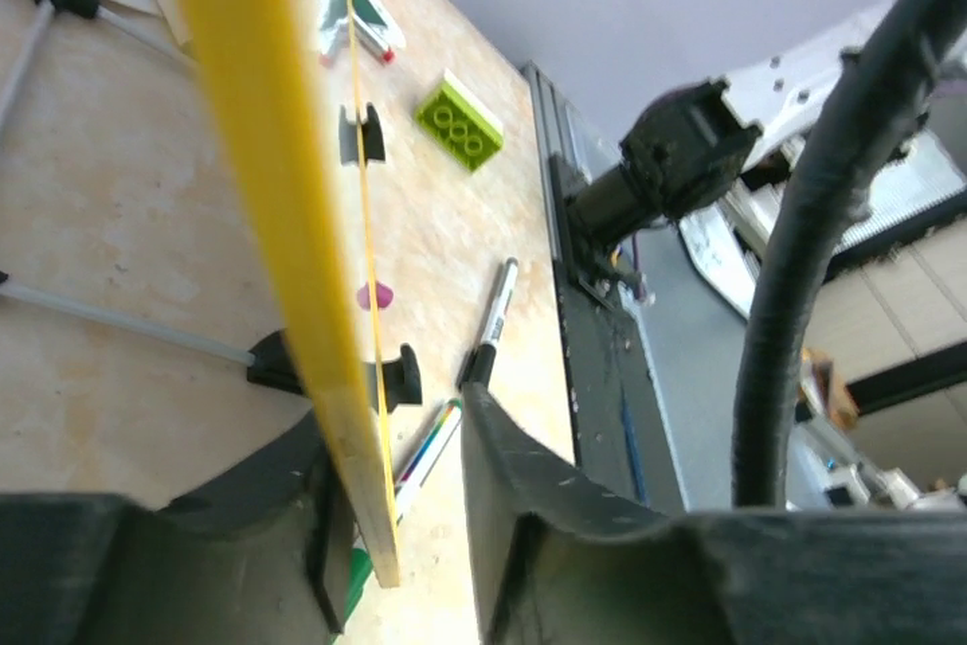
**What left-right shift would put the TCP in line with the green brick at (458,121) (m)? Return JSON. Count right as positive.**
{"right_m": 0.037}

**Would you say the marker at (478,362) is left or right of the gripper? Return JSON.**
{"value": "right"}

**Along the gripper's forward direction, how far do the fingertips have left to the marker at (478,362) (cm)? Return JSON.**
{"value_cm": 10.4}

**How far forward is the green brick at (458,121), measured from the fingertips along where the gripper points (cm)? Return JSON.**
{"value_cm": 30.7}

